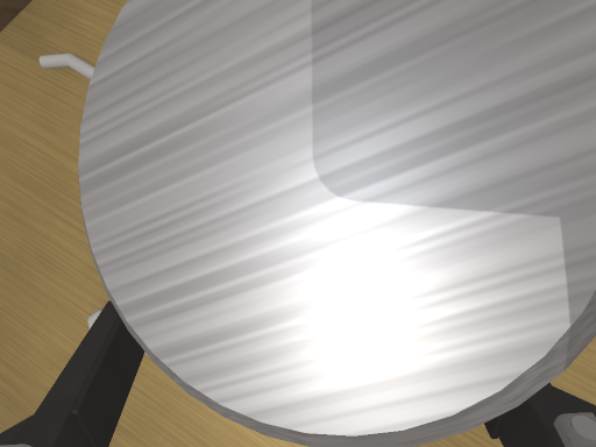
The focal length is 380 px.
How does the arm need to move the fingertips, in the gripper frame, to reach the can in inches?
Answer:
Right: 0.2 in, up: 2.4 in and back: 1.9 in.
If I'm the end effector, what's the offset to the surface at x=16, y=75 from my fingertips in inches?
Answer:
Left: 5.7 in, up: 1.7 in and forward: 5.6 in.
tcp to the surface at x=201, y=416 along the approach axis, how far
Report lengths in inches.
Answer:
About 1.2 in.
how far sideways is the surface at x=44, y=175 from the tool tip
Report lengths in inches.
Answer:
Left: 5.0 in.
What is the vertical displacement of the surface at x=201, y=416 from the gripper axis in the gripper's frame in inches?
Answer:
Down: 3.6 in.
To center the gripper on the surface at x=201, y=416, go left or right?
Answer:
Left.
